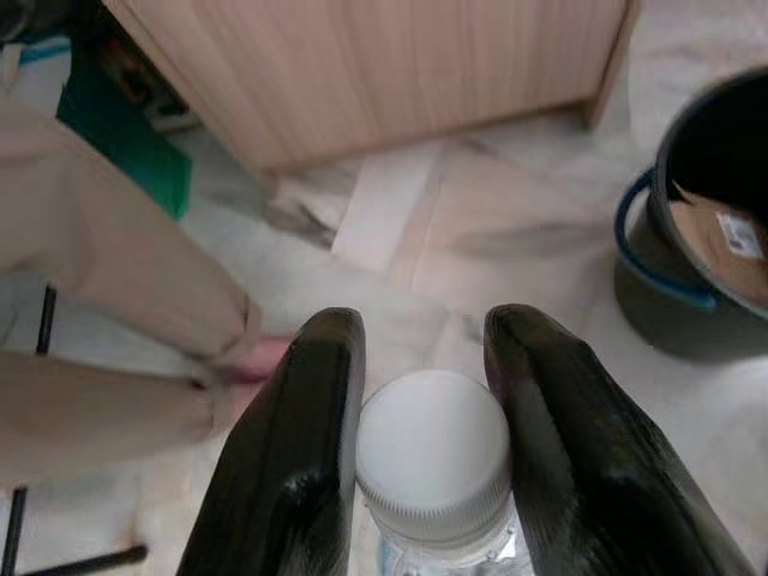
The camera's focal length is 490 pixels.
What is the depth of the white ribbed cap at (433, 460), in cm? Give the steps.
Real span ≈ 2.9 cm
Edge pixels: (430, 371), (436, 547)
Span in pixels = √((436 - 430)² + (547 - 371)²) = 176 px
Distance = focal length × real span / span in pixels = 490 × 2.9 / 176 = 8.1 cm
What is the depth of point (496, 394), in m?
0.094
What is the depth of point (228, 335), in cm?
63.1
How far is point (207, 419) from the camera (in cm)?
61.5
